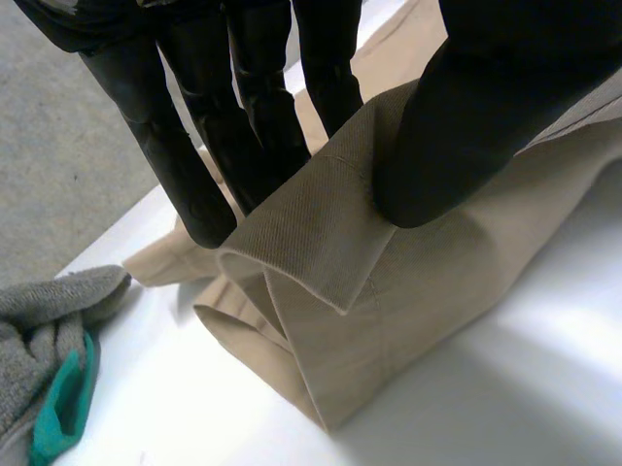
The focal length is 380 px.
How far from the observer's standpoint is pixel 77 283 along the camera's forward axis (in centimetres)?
31.9

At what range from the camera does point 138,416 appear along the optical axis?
252 mm

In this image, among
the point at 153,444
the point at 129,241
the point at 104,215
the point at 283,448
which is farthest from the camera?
the point at 104,215

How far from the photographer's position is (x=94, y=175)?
2.194ft

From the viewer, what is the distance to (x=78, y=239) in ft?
2.230

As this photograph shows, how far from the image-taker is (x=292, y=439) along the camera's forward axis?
186 millimetres

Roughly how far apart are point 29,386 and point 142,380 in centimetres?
7.6

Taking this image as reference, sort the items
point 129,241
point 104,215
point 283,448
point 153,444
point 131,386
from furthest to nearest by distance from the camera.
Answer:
point 104,215, point 129,241, point 131,386, point 153,444, point 283,448

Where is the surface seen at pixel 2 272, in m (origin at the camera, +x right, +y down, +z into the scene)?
(-0.520, 0.061, 0.635)

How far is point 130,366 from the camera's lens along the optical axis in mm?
298

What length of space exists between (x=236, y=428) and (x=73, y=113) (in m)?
0.635

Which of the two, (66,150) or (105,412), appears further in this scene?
(66,150)

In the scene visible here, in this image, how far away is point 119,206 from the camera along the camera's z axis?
0.701 meters

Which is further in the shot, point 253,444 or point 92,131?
point 92,131

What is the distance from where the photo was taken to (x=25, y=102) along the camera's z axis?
59.6 centimetres

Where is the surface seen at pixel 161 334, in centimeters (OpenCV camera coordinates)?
(-12.2, 8.0, 31.0)

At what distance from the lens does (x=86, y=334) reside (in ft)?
1.115

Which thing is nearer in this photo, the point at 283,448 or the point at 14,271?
the point at 283,448

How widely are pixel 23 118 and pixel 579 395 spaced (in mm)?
762

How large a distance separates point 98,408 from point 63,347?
6.7 cm

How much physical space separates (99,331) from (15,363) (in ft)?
0.321

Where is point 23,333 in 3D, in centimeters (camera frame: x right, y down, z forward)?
(-23.7, 8.0, 31.1)

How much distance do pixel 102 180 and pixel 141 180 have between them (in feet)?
0.211
